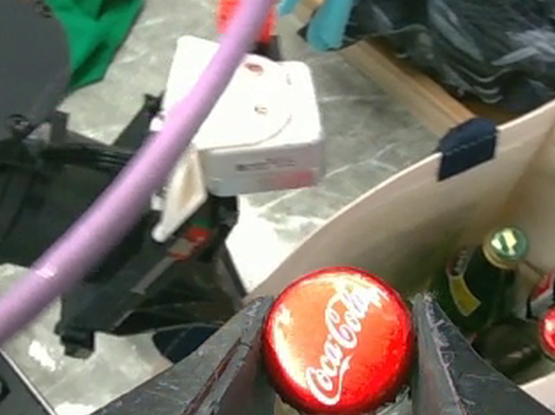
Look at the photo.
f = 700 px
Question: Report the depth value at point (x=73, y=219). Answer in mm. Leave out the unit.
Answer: 268

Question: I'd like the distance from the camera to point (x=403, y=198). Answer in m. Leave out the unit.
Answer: 0.414

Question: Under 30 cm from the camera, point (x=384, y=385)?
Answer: Yep.

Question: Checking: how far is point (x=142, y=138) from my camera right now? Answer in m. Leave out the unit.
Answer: 0.298

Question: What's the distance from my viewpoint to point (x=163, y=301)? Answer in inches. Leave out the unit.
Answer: 12.7

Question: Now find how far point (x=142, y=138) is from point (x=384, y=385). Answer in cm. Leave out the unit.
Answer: 20.4

